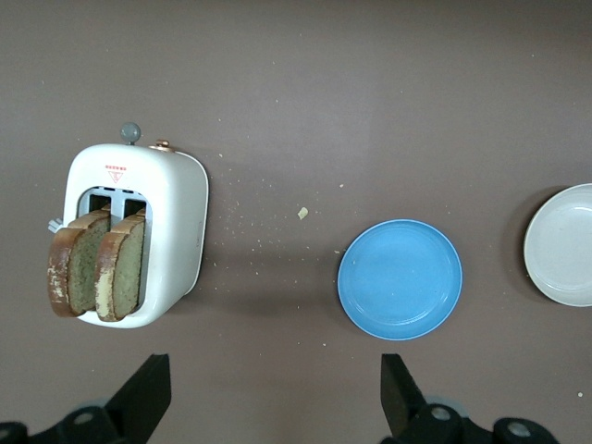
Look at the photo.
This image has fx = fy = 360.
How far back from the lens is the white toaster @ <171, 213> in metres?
0.425
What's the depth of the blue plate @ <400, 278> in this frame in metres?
0.588
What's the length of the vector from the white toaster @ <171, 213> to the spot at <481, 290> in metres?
0.502
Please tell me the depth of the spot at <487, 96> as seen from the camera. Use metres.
0.555
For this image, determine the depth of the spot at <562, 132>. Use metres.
0.562
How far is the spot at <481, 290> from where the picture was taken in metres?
0.596
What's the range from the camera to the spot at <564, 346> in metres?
0.608
